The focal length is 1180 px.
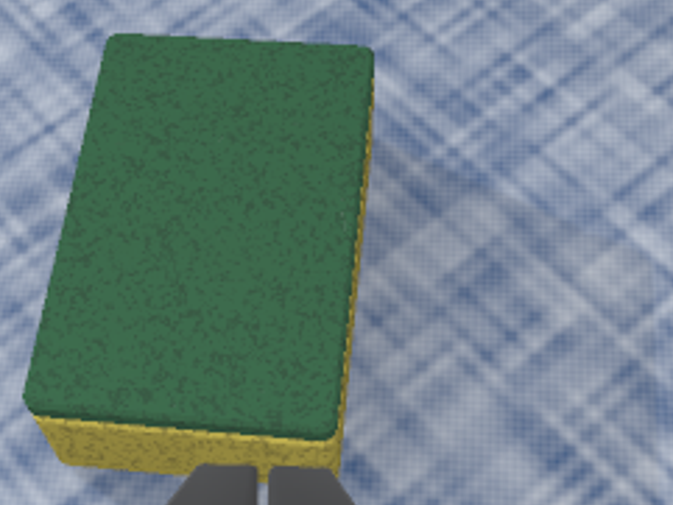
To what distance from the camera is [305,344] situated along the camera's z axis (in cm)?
23.5

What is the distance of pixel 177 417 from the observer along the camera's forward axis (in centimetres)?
22.8

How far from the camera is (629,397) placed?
26.5 centimetres

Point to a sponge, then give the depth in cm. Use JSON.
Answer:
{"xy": [208, 258], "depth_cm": 24.6}

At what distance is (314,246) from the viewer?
0.247m

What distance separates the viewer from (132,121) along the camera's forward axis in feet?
0.869

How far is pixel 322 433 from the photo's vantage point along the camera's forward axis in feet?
0.742

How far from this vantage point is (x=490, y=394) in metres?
0.266

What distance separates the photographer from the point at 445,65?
31.6 centimetres
